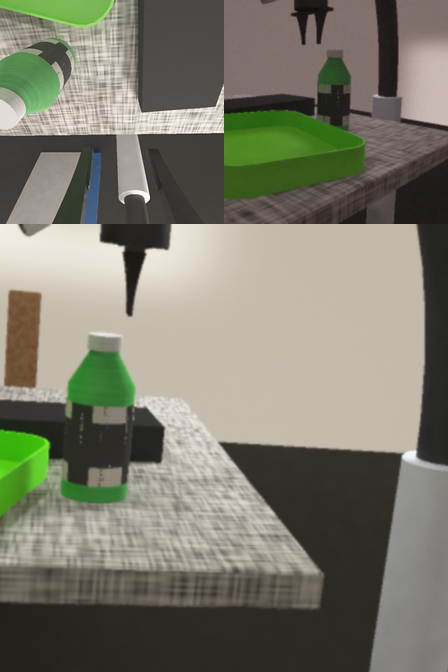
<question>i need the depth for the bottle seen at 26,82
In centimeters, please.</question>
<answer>11.6 cm</answer>
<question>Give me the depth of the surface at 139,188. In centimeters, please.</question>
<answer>41.2 cm</answer>
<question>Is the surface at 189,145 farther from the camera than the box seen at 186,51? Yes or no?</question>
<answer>yes</answer>
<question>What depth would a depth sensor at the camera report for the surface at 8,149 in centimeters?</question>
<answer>173.3 cm</answer>
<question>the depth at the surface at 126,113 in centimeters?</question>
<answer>27.9 cm</answer>
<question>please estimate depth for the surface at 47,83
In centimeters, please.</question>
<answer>13.0 cm</answer>
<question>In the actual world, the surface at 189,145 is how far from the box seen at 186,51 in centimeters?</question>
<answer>173.4 cm</answer>
